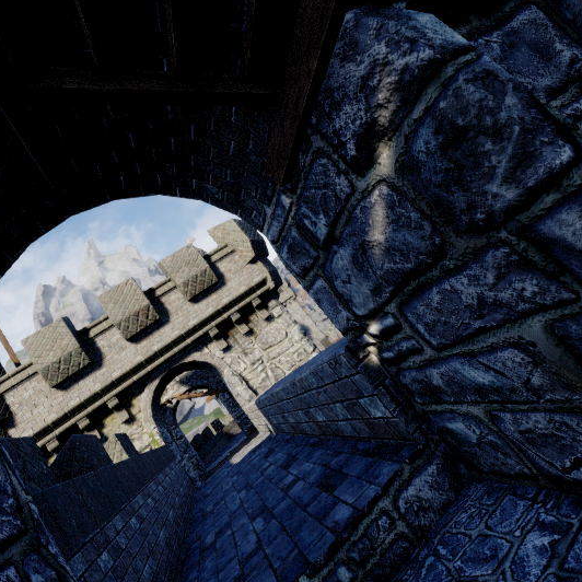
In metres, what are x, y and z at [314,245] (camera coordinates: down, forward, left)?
(-0.38, 2.96, -0.19)

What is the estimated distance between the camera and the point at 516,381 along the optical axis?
211 cm

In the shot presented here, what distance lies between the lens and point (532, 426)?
222 centimetres

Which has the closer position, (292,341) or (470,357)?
(470,357)

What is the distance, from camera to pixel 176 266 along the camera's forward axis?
12637 mm

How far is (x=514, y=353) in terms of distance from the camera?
79.0 inches

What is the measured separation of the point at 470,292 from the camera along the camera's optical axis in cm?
199

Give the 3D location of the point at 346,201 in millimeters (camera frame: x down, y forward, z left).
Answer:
(-595, 2347, -358)

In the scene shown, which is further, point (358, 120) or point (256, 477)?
point (256, 477)

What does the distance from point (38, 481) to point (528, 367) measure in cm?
521

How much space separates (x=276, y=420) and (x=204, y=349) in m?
5.43

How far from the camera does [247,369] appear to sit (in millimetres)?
12850

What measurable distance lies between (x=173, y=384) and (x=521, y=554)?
63.8ft

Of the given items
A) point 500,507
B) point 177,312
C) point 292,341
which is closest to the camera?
point 500,507

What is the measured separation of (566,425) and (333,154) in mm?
2006

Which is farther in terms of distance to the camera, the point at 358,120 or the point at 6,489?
the point at 6,489

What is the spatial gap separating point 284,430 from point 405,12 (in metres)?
7.80

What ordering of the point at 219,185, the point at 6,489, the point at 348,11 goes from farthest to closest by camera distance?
1. the point at 219,185
2. the point at 6,489
3. the point at 348,11

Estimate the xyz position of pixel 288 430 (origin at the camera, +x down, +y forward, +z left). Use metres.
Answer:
(3.03, 7.70, 0.09)

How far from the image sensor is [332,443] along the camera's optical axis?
16.5 feet

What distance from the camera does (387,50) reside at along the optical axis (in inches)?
63.2

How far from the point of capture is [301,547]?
2.98 m

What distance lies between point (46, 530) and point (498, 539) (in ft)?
10.1
